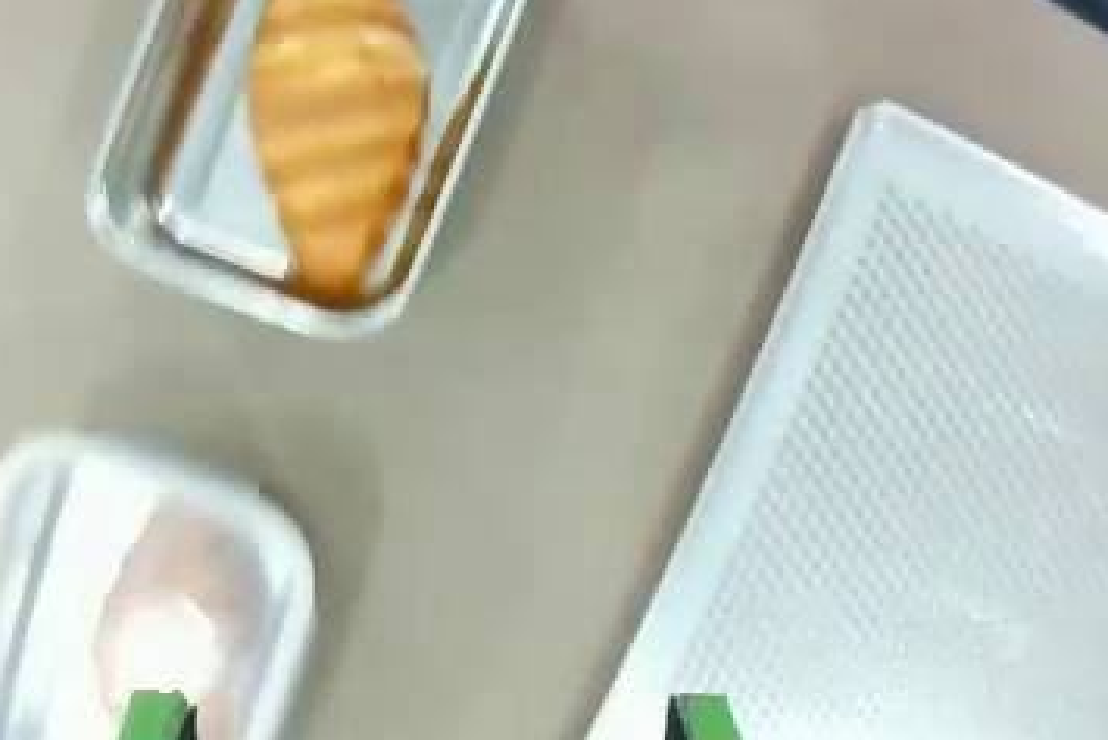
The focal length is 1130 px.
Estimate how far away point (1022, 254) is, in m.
0.438
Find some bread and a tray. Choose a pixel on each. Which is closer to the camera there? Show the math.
Bread: pixel (332, 64), depth ≈ 39.7 cm
Tray: pixel (1006, 516), depth ≈ 45.1 cm
Depths: 39.7 < 45.1
Closer: bread
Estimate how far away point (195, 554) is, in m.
0.453
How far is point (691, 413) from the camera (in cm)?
45.4
